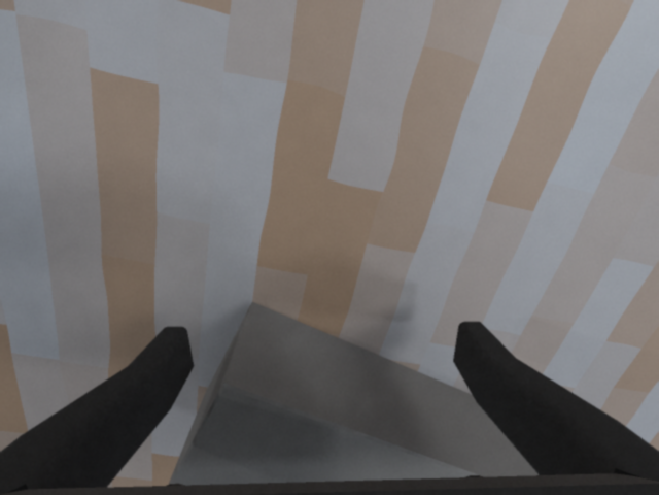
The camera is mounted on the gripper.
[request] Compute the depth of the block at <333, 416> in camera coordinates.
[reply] 8.8 centimeters
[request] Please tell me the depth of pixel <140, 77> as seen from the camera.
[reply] 8.7 centimeters
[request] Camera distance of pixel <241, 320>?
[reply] 11.7 centimeters
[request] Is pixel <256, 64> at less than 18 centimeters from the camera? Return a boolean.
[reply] true
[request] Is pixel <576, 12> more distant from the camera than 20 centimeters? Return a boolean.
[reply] false
